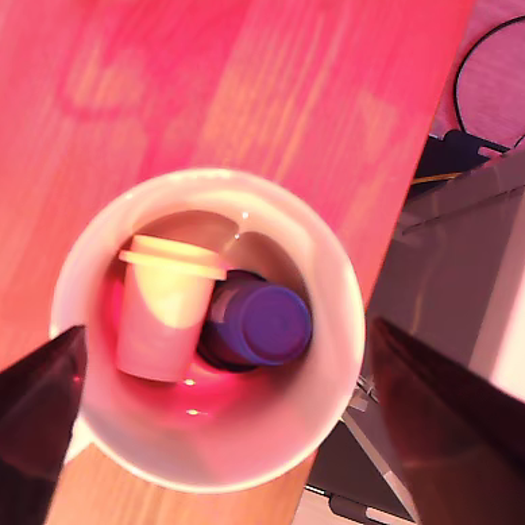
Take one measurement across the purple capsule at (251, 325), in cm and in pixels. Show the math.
Actual size ≈ 3.3 cm
Opposite edges: (208, 313), (309, 343)
Apparent size = sqrt((309 - 208)^2 + (343 - 313)^2) = 105 px
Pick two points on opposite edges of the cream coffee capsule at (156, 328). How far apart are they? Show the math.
Actual size ≈ 4.2 cm
Opposite edges: (144, 378), (178, 242)
Apparent size = sqrt((178 - 144)^2 + (378 - 242)^2) = 140 px
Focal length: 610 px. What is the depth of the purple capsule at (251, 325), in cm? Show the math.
Depth = focal length * actual size / apparent size = 610 * 3.3 / 105 = 19.2 cm
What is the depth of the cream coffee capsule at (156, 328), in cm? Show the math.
Depth = focal length * actual size / apparent size = 610 * 4.2 / 140 = 18.3 cm
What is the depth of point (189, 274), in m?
0.175
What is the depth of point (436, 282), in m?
0.636
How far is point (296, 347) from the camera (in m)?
0.178
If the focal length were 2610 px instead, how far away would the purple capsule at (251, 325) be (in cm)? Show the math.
Depth = focal length * actual size / apparent size = 2610 * 3.3 / 105 = 82.0 cm
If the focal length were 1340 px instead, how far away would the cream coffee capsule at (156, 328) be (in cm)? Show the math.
Depth = focal length * actual size / apparent size = 1340 * 4.2 / 140 = 40.2 cm
